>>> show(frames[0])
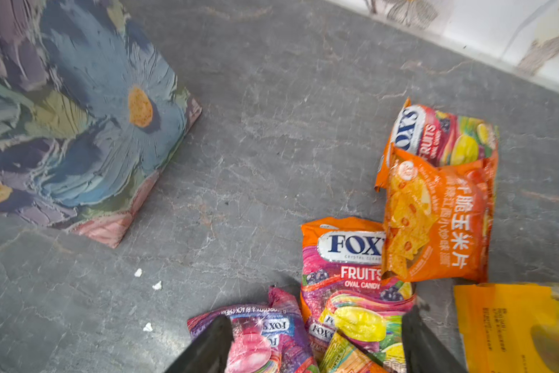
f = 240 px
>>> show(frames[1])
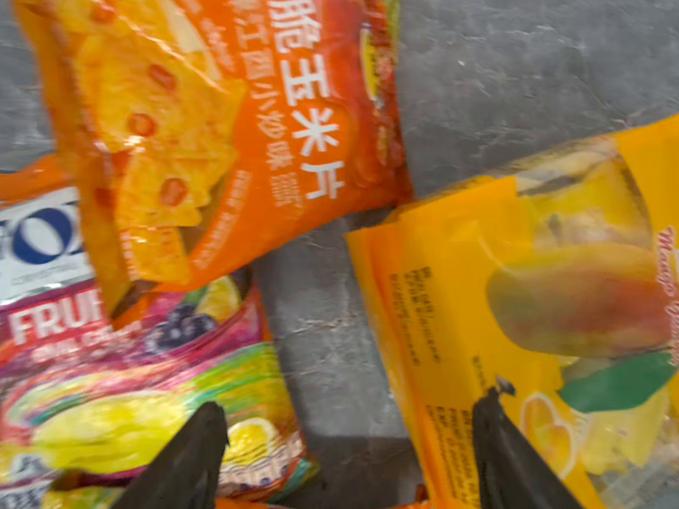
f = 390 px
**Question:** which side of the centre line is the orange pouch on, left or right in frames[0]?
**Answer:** right

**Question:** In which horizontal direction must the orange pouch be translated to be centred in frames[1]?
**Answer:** right

